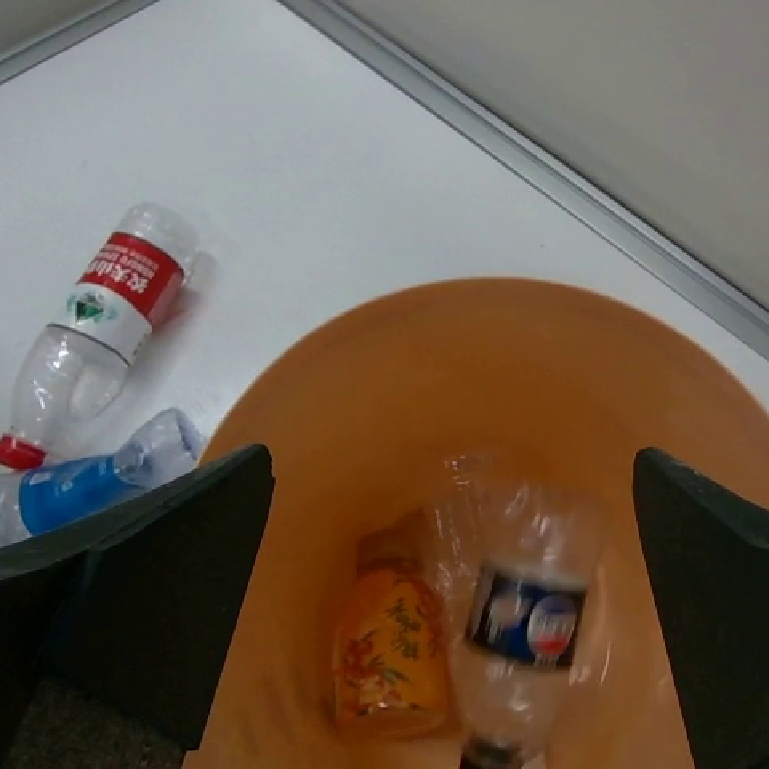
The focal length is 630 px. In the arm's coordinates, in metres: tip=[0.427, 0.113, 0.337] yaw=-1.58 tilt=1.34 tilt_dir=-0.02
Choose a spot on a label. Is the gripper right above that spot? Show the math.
Label: pixel (526, 620)
Where the gripper would land: (450, 600)
Error right in the image ~ 0.039 m
Error up in the image ~ -0.016 m
Image right, in the arm's axes = (cos(yaw), sin(yaw)) = (cos(-1.58), sin(-1.58)) = (-0.009, -1.000)
Image up, in the arm's axes = (-sin(yaw), cos(yaw)) = (1.000, -0.009)
Move = error right * image right + error up * image up = 0.039 * (-0.009, -1.000) + (-0.016) * (1.000, -0.009) = (-0.016, -0.039) m
Goal = tip + move = (0.427, 0.113) + (-0.016, -0.039) = (0.411, 0.074) m
Length of the move = sqrt((-0.016)**2 + (-0.039)**2) = 0.042 m
Lined up (within 0.02 m)? 0.042 >= 0.02, so no
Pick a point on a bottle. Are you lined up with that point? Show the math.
Bottle: pixel (72, 372)
Where the gripper would land: (450, 600)
Error right in the image ~ -0.278 m
Error up in the image ~ 0.156 m
Image right, in the arm's axes = (cos(yaw), sin(yaw)) = (cos(-1.58), sin(-1.58)) = (-0.009, -1.000)
Image up, in the arm's axes = (-sin(yaw), cos(yaw)) = (1.000, -0.009)
Move = error right * image right + error up * image up = -0.278 * (-0.009, -1.000) + 0.156 * (1.000, -0.009) = (0.159, 0.277) m
Goal = tip + move = (0.427, 0.113) + (0.159, 0.277) = (0.586, 0.390) m
Length of the move = sqrt(0.159**2 + 0.277**2) = 0.319 m
Lined up (within 0.02 m)? 0.319 >= 0.02, so no
